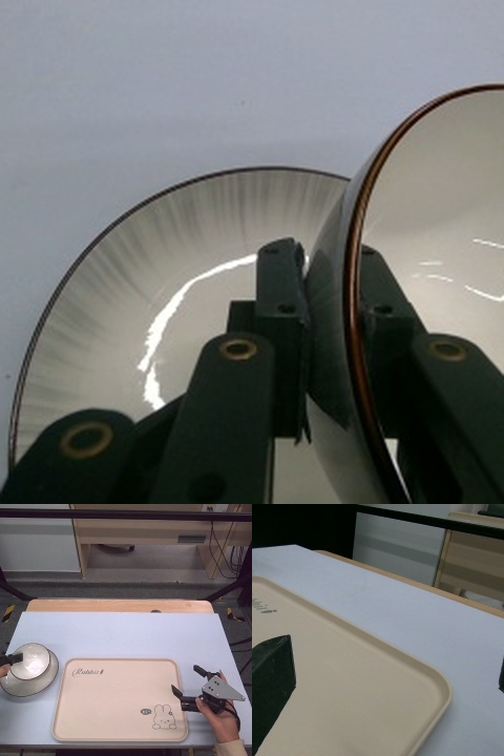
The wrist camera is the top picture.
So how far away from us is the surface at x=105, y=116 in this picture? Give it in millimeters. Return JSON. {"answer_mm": 220}
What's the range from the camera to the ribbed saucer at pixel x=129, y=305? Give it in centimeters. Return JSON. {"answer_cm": 16.5}
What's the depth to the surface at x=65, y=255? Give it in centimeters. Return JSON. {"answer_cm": 18.4}
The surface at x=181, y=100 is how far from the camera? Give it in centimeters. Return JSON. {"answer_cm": 23.5}
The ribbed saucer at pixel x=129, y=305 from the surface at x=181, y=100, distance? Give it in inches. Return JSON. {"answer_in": 4.7}
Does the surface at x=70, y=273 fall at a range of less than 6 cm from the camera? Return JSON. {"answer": false}
